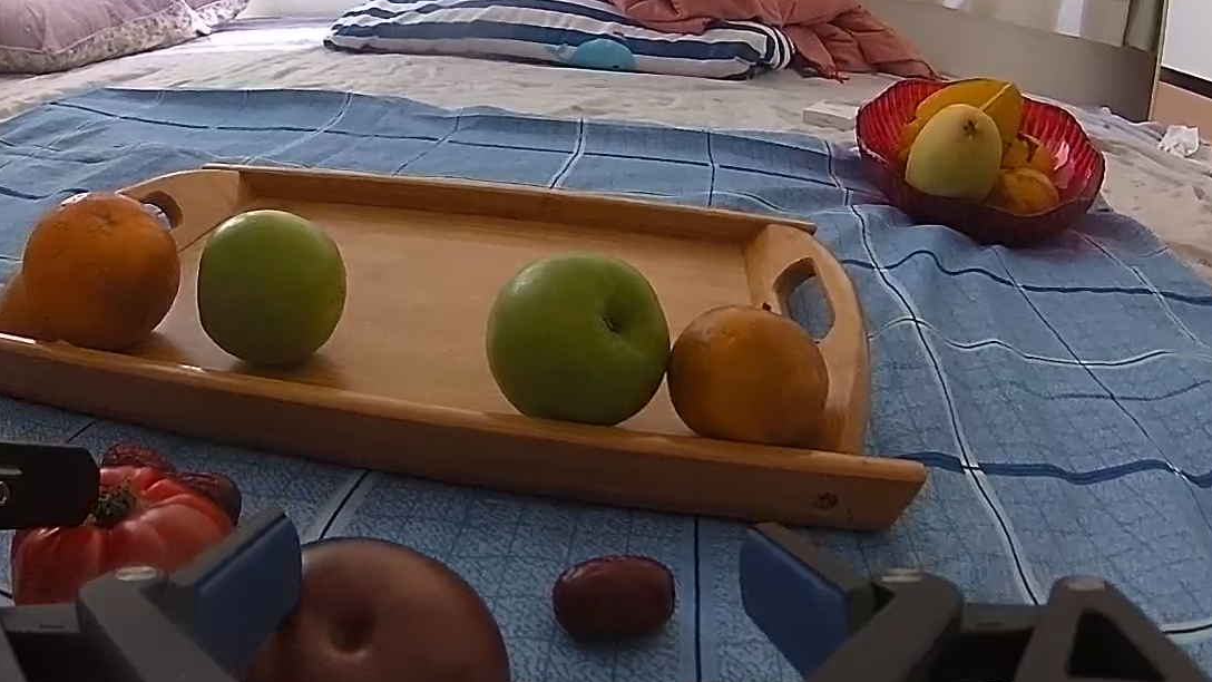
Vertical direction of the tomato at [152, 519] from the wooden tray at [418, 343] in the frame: down
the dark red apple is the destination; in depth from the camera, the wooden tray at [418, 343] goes closer
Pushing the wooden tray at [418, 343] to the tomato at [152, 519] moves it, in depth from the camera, closer
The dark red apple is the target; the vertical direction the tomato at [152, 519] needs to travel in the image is down.
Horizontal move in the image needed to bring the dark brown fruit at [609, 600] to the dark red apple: left.
